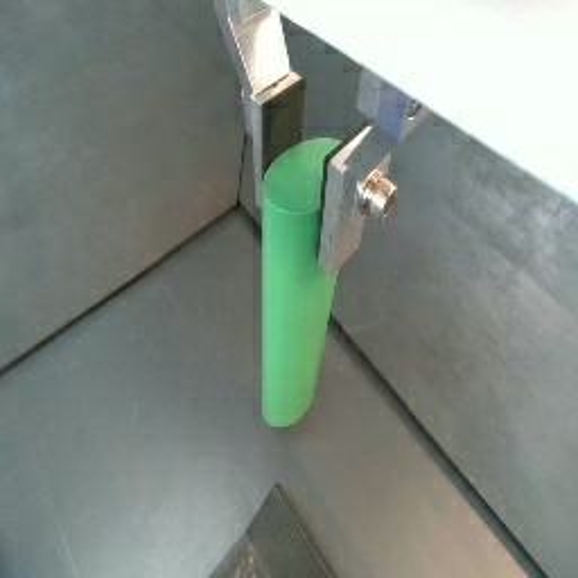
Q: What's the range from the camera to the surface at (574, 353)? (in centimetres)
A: About 24.8 centimetres.
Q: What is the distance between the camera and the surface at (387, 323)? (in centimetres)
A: About 31.0 centimetres.
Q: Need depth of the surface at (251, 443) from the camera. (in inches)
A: About 11.4 inches.
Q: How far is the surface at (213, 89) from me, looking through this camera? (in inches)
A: About 14.5 inches.
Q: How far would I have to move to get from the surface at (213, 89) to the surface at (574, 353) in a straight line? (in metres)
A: About 0.359 metres.
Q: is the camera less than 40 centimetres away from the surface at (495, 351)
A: Yes.
